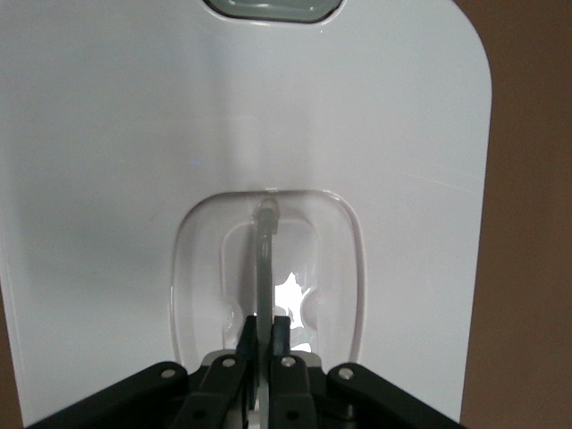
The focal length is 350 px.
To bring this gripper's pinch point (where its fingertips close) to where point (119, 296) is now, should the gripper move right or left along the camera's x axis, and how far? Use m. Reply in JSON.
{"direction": "left", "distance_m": 0.068}

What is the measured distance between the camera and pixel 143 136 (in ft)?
0.482

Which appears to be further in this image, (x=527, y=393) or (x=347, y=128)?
(x=527, y=393)

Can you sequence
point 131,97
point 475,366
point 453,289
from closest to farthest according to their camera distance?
point 131,97 → point 453,289 → point 475,366

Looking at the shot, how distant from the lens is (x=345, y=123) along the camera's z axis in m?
0.162

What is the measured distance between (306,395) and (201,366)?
47mm

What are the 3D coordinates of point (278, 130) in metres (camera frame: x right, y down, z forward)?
(-0.005, -0.040, 0.157)

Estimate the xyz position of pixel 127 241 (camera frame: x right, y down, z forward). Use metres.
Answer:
(-0.073, 0.011, 0.155)

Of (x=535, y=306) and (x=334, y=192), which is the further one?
(x=535, y=306)

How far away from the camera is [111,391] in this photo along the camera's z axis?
0.334 feet

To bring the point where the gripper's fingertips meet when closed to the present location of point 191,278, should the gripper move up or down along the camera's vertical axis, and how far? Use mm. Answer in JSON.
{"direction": "up", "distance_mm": 34}

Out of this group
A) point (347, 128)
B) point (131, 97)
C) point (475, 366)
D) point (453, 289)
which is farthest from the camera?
point (475, 366)

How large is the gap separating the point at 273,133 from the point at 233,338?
102 millimetres

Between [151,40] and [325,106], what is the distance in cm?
7.8

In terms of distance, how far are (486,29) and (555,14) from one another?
0.077 meters

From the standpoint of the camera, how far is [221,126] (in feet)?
0.498

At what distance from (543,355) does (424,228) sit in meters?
0.364

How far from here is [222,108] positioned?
15.0 cm

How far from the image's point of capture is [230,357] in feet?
0.398

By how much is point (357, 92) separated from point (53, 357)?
0.612 feet

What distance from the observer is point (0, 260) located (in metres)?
0.147

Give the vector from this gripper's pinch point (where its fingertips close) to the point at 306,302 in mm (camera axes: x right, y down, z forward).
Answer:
(19, -20, 9)

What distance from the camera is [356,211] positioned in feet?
0.562

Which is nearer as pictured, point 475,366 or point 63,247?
point 63,247

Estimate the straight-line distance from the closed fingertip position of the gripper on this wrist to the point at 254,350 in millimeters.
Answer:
32

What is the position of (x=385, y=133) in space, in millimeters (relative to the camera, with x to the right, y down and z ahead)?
(47, -41, 167)

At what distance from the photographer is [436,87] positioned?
0.546 ft
